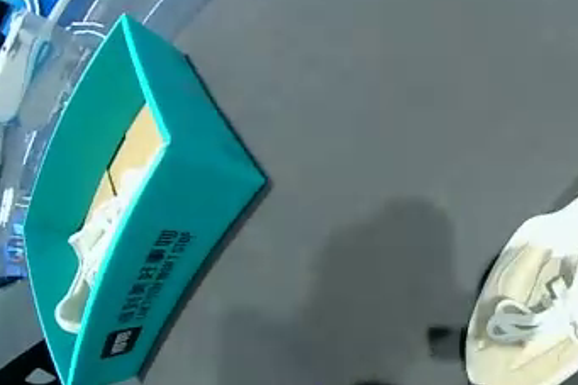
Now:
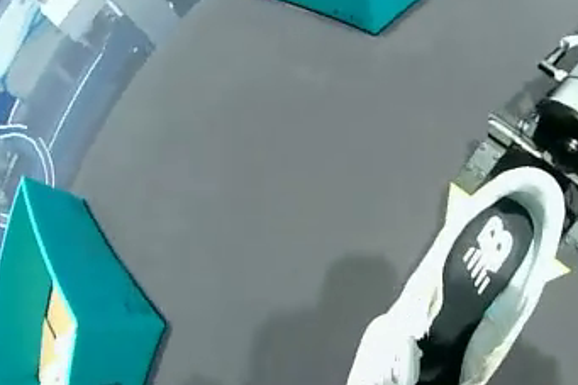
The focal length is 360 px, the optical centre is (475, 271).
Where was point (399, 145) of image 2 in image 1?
[572, 64]
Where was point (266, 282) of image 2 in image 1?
[401, 162]
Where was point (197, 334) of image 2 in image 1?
[295, 206]
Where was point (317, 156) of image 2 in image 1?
[485, 52]
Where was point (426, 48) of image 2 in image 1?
out of view
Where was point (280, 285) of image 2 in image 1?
[417, 168]
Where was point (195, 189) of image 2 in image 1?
[330, 56]
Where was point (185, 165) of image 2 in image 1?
[321, 32]
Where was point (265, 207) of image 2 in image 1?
[415, 87]
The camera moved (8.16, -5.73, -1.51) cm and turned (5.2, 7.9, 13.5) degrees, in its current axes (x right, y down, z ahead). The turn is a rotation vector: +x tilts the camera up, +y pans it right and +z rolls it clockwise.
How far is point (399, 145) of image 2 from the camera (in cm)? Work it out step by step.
In image 1: (572, 64)
Lens distortion: too large to triangulate
Estimated depth ≈ 33.7 cm
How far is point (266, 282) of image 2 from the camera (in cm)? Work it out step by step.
In image 1: (401, 162)
Lens distortion: too large to triangulate
Estimated depth ≈ 31.2 cm
